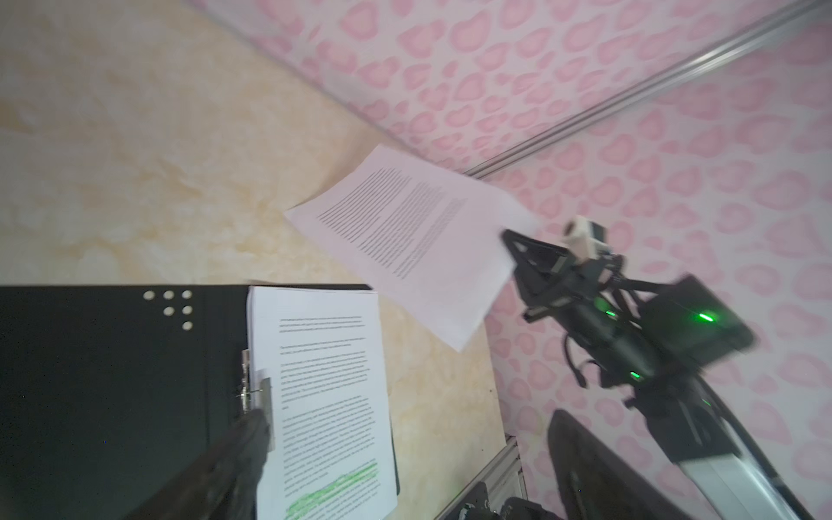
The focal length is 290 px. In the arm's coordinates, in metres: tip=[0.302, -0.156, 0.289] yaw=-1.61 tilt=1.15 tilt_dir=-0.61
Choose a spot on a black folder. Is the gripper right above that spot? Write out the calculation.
Black folder: pixel (119, 378)
Where the gripper would land: (157, 409)
Error right in the image ≈ -0.032 m
Error up in the image ≈ 0.024 m
Image right, in the arm's axes = (cos(yaw), sin(yaw)) = (cos(-1.61), sin(-1.61)) = (-0.039, -0.999)
Image up, in the arm's axes = (-sin(yaw), cos(yaw)) = (0.999, -0.039)
Move = error right × image right + error up × image up = -0.032 × (-0.039, -0.999) + 0.024 × (0.999, -0.039) = (0.025, 0.031) m
Target = tip + move = (0.302, -0.156) + (0.025, 0.031) = (0.327, -0.125) m
Distance to move = √(0.025² + 0.031²) = 0.040 m
Lined up (within 0.02 m)? 0.040 ≥ 0.02, so no
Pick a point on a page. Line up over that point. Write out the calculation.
Page: pixel (411, 222)
Where the gripper would land: (157, 409)
Error right in the image ≈ 0.201 m
Error up in the image ≈ 0.219 m
Image right, in the arm's axes = (cos(yaw), sin(yaw)) = (cos(-1.61), sin(-1.61)) = (-0.039, -0.999)
Image up, in the arm's axes = (-sin(yaw), cos(yaw)) = (0.999, -0.039)
Move = error right × image right + error up × image up = 0.201 × (-0.039, -0.999) + 0.219 × (0.999, -0.039) = (0.211, -0.209) m
Target = tip + move = (0.302, -0.156) + (0.211, -0.209) = (0.513, -0.365) m
Distance to move = √(0.211² + (-0.209)²) = 0.297 m
Lined up before the move (within 0.02 m)? 0.297 ≥ 0.02, so no
